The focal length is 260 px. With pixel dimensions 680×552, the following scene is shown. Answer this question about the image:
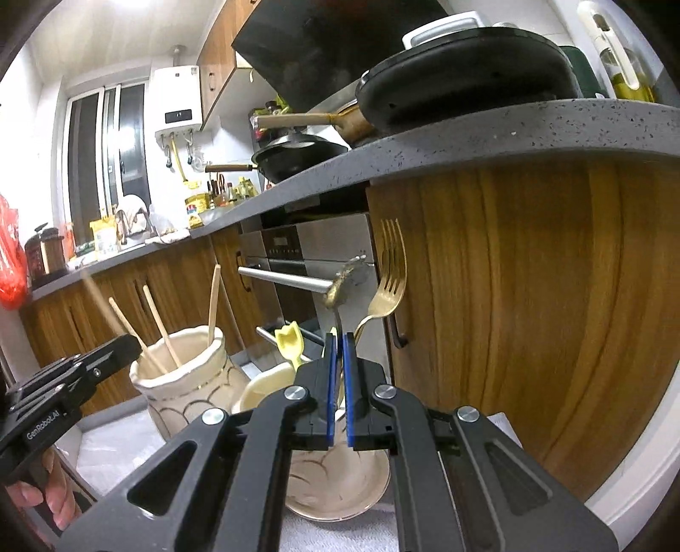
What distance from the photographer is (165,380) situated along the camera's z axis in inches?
4.91

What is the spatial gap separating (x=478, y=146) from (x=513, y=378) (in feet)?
0.88

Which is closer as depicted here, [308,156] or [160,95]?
[308,156]

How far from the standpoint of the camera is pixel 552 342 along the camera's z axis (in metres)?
0.20

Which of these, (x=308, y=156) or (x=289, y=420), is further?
(x=308, y=156)

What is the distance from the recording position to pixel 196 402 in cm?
13.7

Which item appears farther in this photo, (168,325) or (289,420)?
(168,325)

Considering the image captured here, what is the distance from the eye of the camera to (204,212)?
4.331ft

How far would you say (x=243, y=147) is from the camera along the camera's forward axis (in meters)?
1.51

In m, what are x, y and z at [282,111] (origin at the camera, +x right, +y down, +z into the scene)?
(-0.288, -0.881, 1.151)

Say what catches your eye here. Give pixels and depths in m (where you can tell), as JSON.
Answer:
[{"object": "gold fork", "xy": [389, 272]}, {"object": "smaller cream holder", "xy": [259, 389], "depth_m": 0.170}]

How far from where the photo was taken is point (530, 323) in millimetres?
225

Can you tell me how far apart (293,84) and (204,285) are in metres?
1.07

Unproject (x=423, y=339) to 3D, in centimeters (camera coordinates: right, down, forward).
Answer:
(12.5, 8.8, 35.8)

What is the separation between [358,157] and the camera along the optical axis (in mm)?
306

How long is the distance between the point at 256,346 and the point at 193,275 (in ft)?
1.54

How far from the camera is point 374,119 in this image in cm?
28.8

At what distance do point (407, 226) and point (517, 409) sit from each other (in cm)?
29.2
